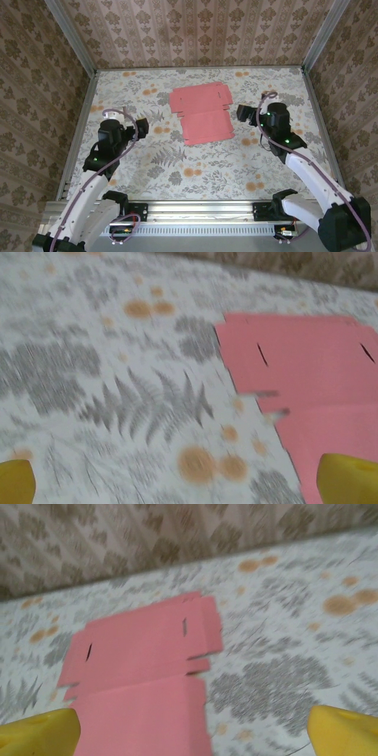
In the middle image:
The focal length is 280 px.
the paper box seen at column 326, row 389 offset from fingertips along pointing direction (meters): 0.276
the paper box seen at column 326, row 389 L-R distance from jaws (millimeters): 222 to the right
